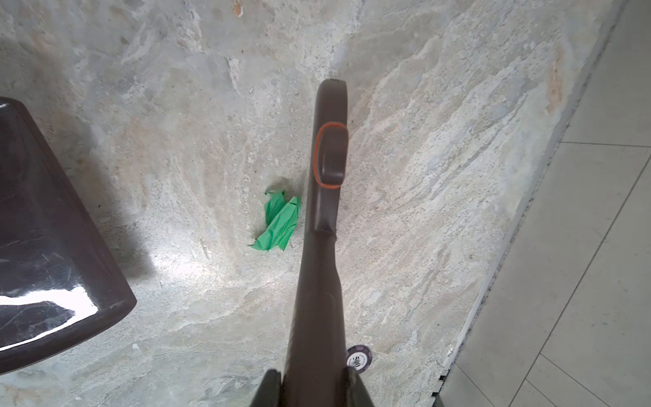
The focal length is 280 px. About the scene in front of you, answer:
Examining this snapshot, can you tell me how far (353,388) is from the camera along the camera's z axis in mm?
78

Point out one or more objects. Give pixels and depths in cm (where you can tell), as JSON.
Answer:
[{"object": "green scrap", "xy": [279, 223], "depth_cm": 24.5}, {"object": "brush", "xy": [324, 201]}]

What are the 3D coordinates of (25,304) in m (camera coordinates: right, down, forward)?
(-0.219, 0.068, 0.178)

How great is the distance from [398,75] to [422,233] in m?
0.153

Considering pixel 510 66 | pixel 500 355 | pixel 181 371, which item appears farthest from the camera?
pixel 500 355

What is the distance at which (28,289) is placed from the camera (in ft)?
0.582

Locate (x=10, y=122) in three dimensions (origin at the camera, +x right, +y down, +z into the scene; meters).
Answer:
(-0.206, -0.050, 0.169)

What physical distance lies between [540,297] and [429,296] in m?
0.148

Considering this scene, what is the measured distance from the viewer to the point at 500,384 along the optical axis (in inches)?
14.89

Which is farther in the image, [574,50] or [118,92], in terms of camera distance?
[574,50]

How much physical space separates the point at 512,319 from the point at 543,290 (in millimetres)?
54

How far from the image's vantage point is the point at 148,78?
21.2 cm

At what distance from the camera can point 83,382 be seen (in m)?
0.249

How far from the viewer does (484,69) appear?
0.289m

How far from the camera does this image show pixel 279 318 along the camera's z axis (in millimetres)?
292

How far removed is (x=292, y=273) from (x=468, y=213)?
207 millimetres

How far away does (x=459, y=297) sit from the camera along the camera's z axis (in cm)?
35.2

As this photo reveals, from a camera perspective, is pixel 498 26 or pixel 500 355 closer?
pixel 498 26
